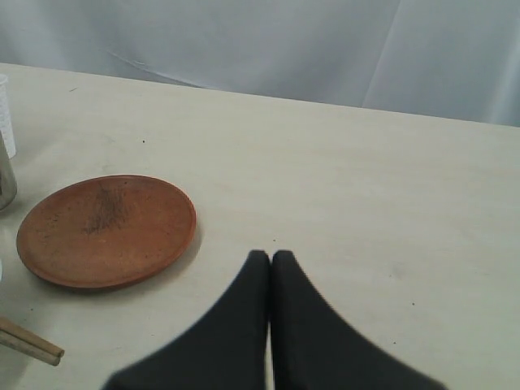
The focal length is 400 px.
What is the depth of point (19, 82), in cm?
65.6
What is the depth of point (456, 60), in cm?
81.2
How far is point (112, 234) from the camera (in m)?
0.373
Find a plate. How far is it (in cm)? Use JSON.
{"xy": [106, 231], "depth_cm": 37.6}
